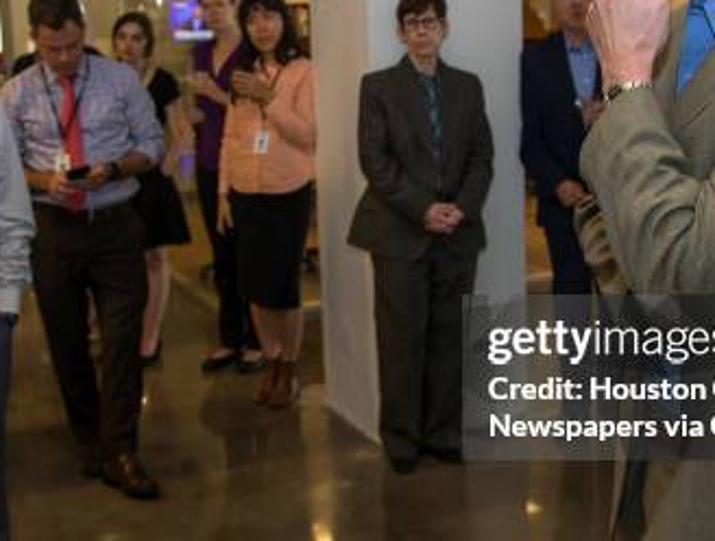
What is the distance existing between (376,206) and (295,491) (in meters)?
1.05

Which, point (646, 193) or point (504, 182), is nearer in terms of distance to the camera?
point (646, 193)

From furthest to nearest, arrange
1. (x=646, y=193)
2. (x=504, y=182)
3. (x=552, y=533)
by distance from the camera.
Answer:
(x=504, y=182)
(x=552, y=533)
(x=646, y=193)

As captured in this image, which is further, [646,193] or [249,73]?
[249,73]

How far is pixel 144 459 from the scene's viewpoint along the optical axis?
4391 mm

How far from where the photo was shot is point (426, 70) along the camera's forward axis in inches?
159

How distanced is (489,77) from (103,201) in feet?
4.99

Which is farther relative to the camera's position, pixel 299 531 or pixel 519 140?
pixel 519 140

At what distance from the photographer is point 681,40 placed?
1407 mm

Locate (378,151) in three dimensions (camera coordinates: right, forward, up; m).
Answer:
(0.07, 4.01, 0.42)

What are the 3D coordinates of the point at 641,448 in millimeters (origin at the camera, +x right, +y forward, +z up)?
(354, 1437, -220)

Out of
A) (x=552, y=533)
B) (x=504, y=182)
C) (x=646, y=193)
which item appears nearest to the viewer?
(x=646, y=193)

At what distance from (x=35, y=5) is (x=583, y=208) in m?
2.94

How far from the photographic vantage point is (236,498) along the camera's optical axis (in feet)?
13.1

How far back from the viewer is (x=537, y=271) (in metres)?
7.38

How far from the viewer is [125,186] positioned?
13.3ft

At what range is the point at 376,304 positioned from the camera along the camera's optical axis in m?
4.21

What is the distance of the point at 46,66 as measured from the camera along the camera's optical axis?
3.99 m

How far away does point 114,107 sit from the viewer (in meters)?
4.03

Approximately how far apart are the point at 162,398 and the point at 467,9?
2195mm

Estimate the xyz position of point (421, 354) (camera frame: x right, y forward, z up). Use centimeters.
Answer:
(23, 416, -30)

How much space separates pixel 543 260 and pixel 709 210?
6673 mm

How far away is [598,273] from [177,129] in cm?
456
